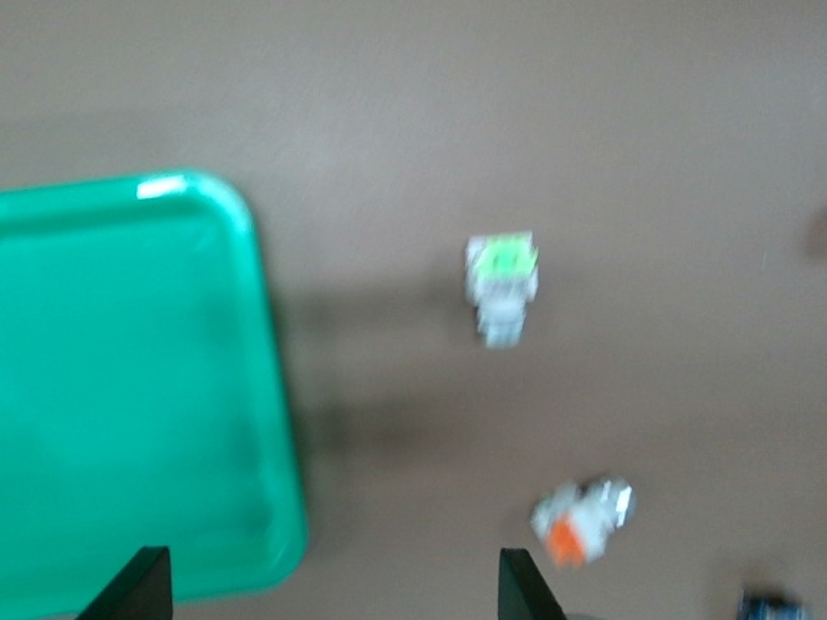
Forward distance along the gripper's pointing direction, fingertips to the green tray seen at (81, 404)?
7.6 in
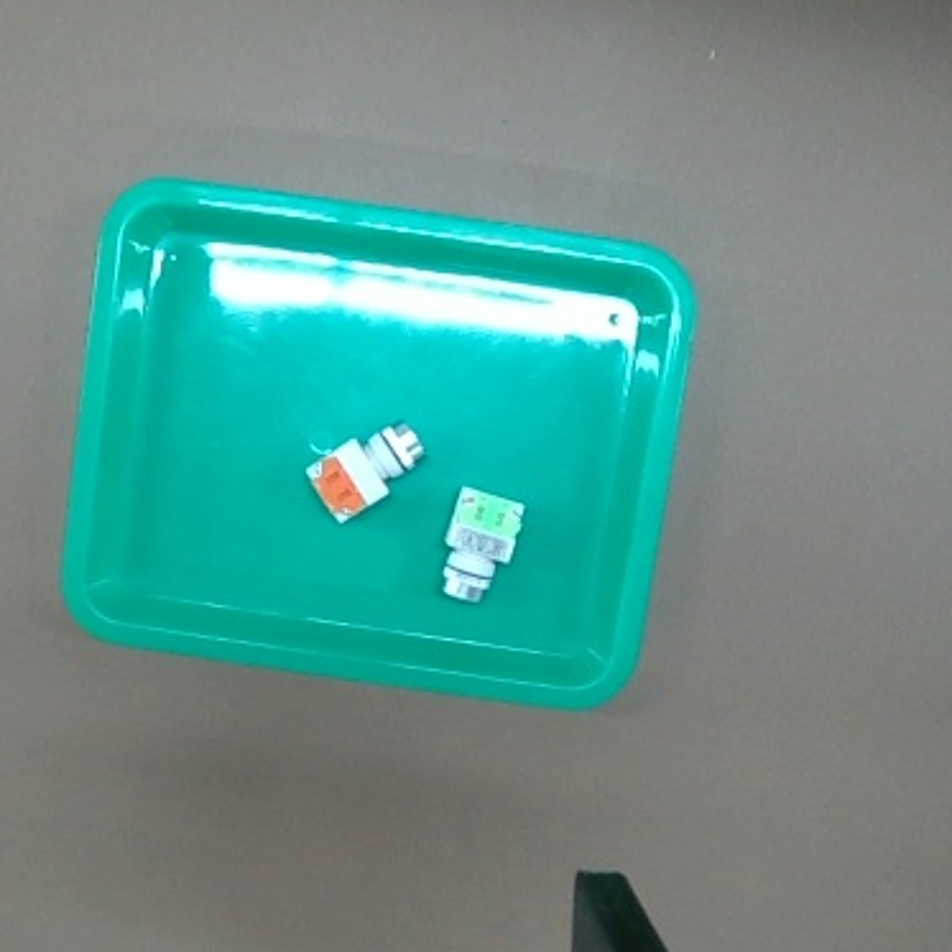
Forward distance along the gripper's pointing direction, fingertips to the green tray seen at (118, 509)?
16.5 in
